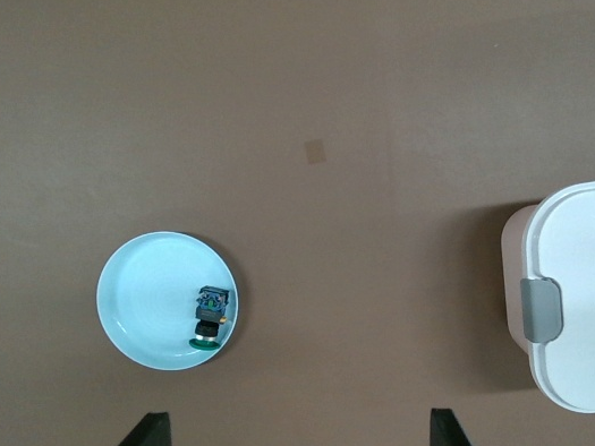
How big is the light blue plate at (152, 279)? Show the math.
Actual size ≈ 18.5 cm
Edges: (96, 301), (237, 301)
Size in pixels = 237 - 96 = 141 px
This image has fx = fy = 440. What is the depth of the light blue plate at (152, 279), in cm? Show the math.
Depth = focal length × actual size / size in pixels = 440 × 18.5 / 141 = 57.7 cm
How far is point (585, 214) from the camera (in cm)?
42.2
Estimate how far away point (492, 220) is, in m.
0.576
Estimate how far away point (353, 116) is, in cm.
56.1
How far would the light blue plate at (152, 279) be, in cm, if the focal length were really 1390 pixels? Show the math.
Depth = focal length × actual size / size in pixels = 1390 × 18.5 / 141 = 182.4 cm
